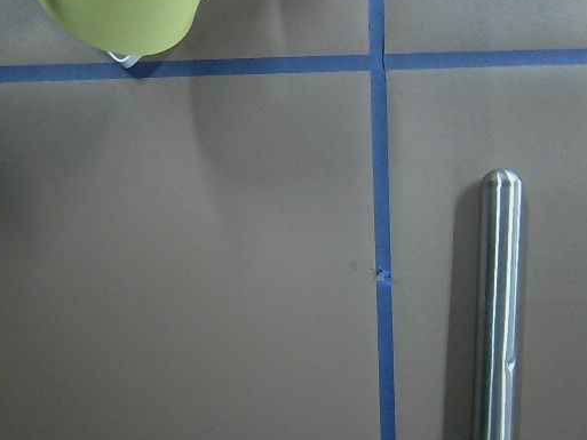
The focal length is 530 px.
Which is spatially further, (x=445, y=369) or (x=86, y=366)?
(x=445, y=369)

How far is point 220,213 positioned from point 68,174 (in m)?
0.096

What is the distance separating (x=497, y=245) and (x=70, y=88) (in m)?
0.277

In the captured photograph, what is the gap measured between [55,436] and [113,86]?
0.730 ft

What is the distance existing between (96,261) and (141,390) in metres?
0.087

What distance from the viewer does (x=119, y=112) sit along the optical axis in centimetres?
32.3

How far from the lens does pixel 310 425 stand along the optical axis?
340 mm

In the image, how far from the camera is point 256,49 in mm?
331

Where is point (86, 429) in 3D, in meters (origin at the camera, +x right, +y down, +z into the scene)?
(-0.131, 0.133, 0.326)

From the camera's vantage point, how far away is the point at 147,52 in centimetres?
23.7

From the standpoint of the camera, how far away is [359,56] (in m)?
0.337

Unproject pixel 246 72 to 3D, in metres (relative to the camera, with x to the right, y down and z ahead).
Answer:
(-0.029, -0.091, 0.330)

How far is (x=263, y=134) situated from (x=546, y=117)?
18.0cm

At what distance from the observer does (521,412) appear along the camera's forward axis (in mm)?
354

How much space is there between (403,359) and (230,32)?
0.233 meters

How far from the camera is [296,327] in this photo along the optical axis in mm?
338

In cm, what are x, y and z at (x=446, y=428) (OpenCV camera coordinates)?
(10.0, 13.7, 34.9)

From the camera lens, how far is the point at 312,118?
33.5cm

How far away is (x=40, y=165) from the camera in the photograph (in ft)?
1.048

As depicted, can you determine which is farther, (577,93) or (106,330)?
(577,93)

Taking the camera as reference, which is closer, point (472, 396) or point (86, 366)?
point (86, 366)
